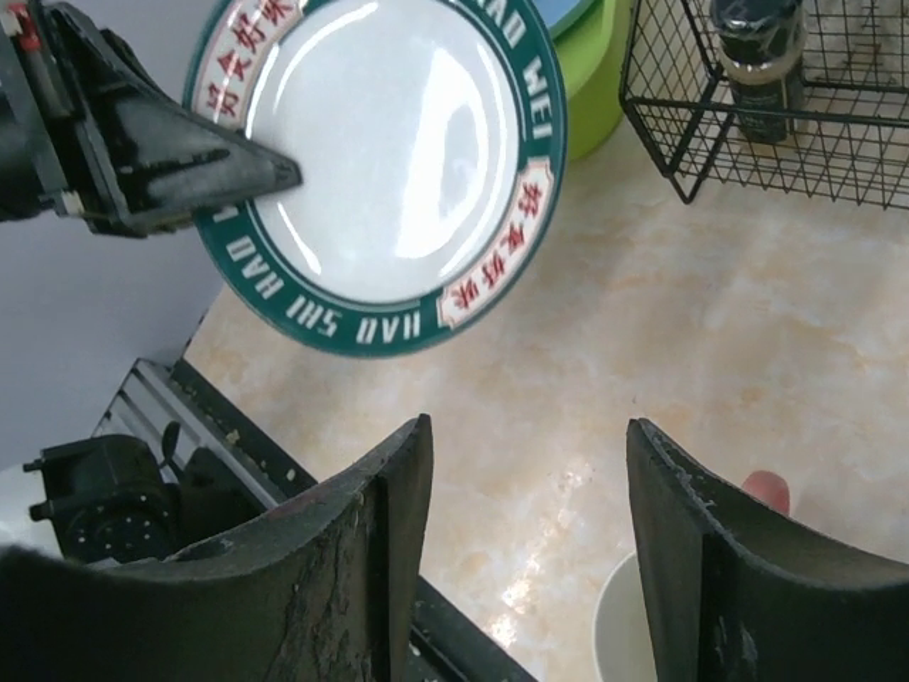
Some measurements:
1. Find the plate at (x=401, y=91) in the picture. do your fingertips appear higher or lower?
lower
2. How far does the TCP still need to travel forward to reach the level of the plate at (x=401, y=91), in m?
approx. 0.199 meters
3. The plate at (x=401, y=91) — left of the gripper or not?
yes
